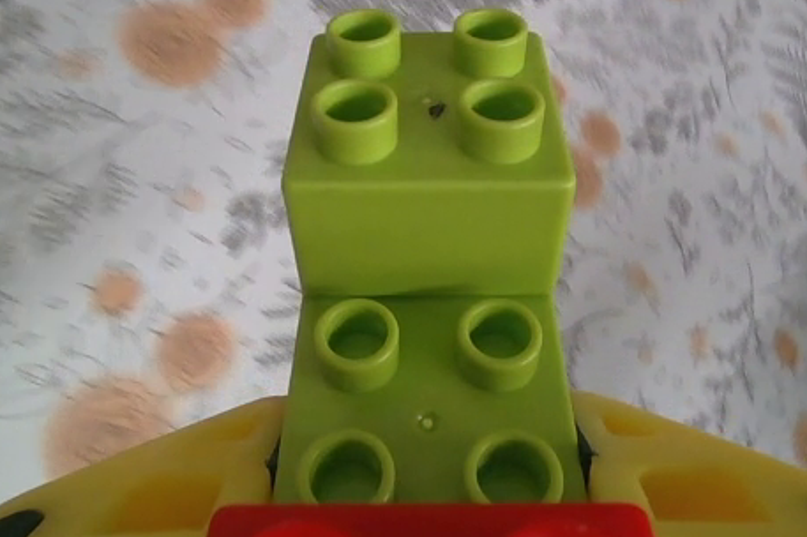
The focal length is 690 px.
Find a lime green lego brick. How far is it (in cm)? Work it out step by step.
Location: (410, 385)
Opposite edges: (288, 400), (569, 400)
Span in pixels = 569 - 288 = 281 px
True span ≈ 3.1 cm
Depth = focal length * true span / span in pixels = 690 * 3.1 / 281 = 7.6 cm
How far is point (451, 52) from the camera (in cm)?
8.9
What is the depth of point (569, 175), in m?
0.073
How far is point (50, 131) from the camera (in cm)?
28.0
